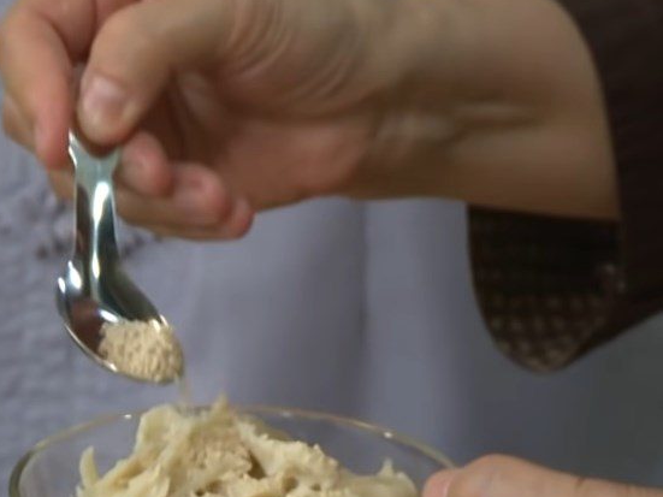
Prompt: Guess how far the metal spoon is from the lens.
Response: 83.4cm

